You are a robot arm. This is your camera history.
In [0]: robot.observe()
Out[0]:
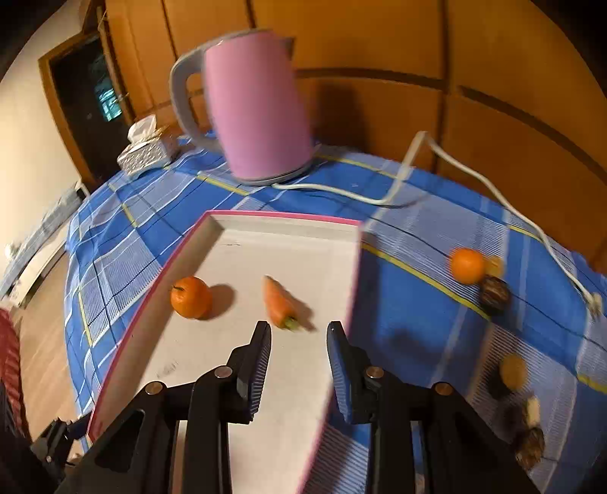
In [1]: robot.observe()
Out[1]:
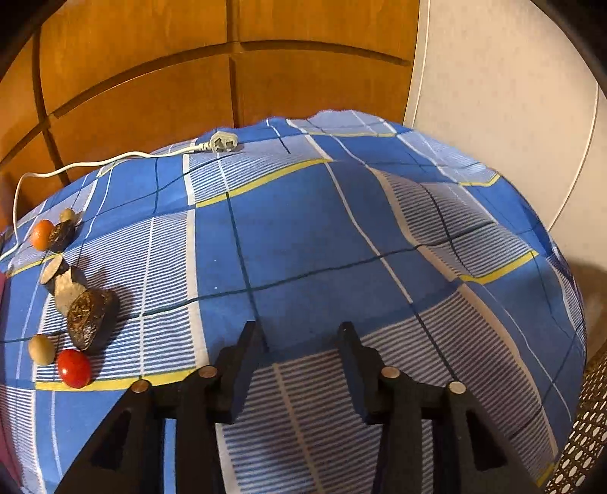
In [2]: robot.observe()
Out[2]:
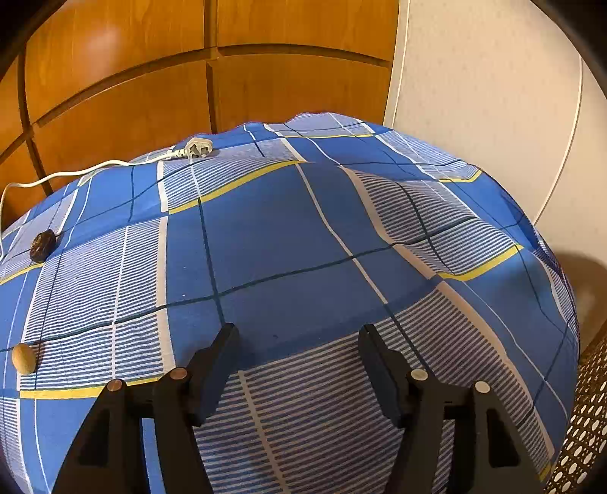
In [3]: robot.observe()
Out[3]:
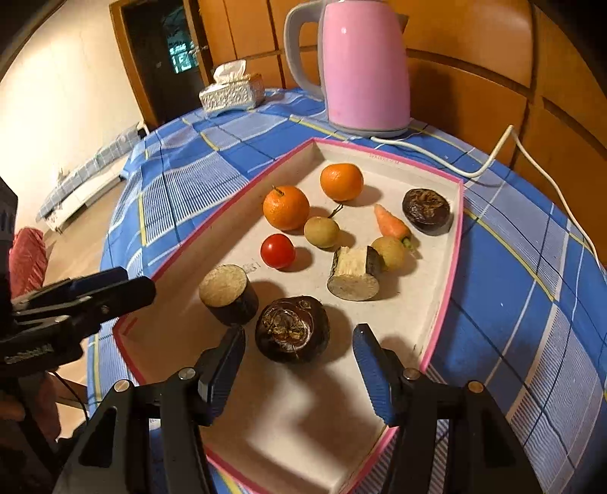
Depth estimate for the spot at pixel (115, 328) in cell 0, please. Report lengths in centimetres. 21.1cm
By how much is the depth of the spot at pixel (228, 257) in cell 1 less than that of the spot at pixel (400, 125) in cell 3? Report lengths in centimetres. 13.3cm
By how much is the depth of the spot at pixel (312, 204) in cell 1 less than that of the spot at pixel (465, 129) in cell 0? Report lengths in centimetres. 5.0cm
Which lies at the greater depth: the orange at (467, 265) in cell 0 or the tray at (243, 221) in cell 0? the tray
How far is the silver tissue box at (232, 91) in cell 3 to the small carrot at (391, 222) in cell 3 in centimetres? 61.3cm
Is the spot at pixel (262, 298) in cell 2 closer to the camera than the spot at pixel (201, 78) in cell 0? yes
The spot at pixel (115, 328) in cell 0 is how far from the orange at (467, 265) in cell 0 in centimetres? 39.3cm
